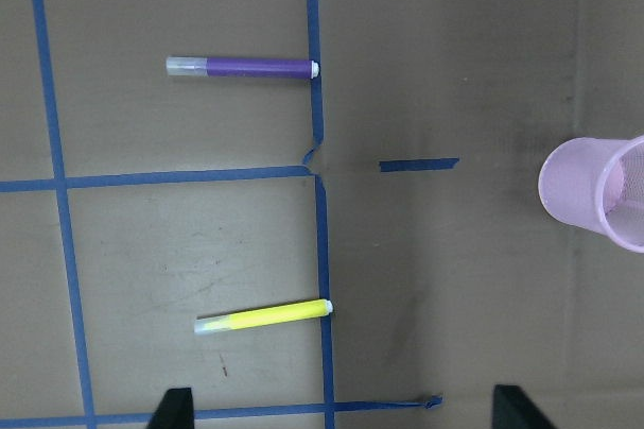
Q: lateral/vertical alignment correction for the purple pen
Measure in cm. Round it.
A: 9 cm left / 16 cm up
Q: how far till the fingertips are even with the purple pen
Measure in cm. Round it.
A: 29 cm
